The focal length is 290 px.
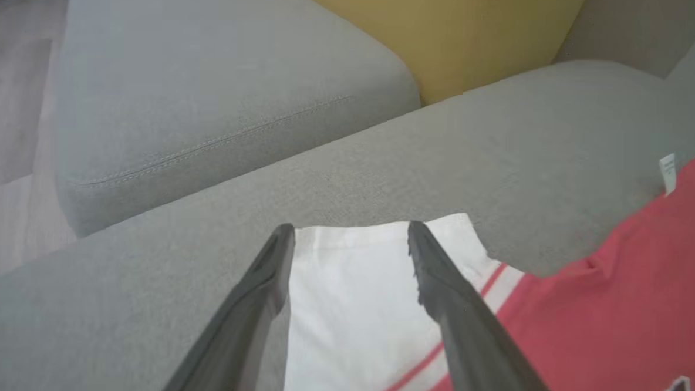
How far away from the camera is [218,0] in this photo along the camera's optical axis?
0.596 metres

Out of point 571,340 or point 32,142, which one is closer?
point 571,340

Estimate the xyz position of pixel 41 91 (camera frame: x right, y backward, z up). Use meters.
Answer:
(-1.217, -1.100, 0.417)

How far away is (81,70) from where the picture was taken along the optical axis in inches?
17.62

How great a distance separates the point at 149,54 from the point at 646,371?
2.126ft

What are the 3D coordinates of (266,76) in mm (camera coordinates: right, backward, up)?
(-117, -420, 171)

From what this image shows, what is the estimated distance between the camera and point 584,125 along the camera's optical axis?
31.0 centimetres

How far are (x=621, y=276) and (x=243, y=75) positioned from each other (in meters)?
0.467

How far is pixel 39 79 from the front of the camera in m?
1.160

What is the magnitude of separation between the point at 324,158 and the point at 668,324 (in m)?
0.282

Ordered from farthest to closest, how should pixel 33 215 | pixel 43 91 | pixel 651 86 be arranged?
1. pixel 43 91
2. pixel 33 215
3. pixel 651 86

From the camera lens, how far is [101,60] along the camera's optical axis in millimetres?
453

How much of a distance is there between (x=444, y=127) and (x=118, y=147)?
379 mm

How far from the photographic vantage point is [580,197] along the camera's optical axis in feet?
0.768

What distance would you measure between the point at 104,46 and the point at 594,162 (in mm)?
721

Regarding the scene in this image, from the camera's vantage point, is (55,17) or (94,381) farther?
(55,17)

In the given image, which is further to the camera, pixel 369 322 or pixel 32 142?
pixel 32 142

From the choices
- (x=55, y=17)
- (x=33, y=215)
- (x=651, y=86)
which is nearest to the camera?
(x=651, y=86)

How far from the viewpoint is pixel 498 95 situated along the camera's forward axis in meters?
0.369

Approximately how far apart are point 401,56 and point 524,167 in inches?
16.02

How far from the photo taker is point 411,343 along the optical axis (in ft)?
0.530

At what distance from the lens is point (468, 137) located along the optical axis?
29.8 cm

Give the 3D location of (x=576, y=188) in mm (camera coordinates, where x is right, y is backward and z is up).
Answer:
(197, -241, 6)
